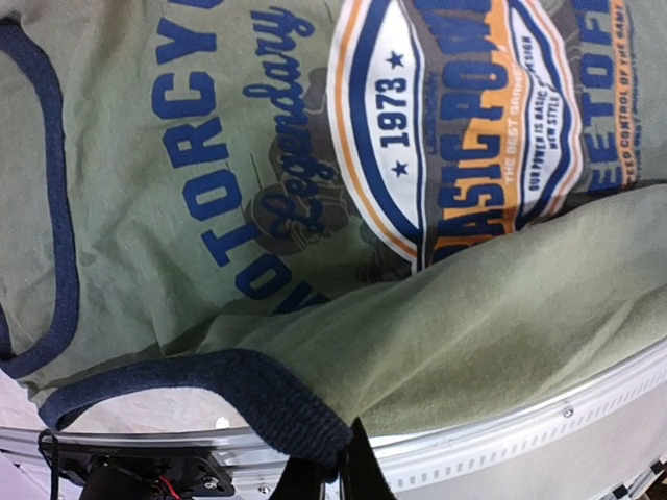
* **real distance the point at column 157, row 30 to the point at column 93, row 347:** 19cm
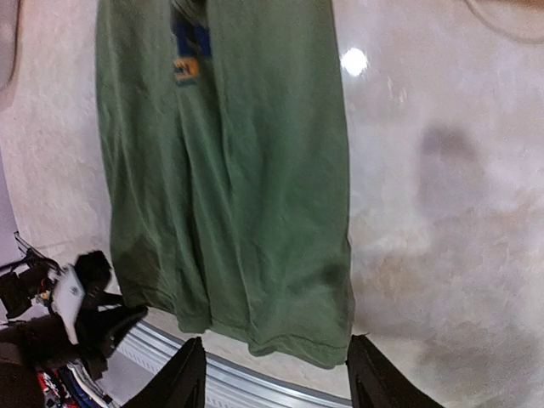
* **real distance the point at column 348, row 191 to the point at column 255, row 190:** 6cm
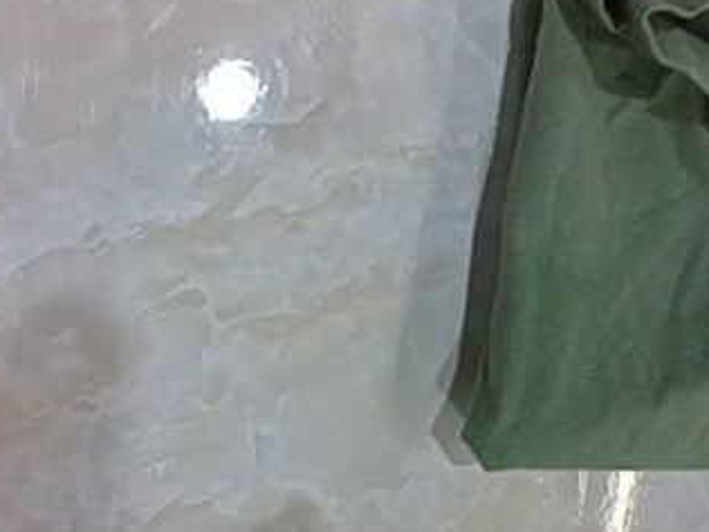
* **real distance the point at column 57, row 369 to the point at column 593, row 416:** 17cm
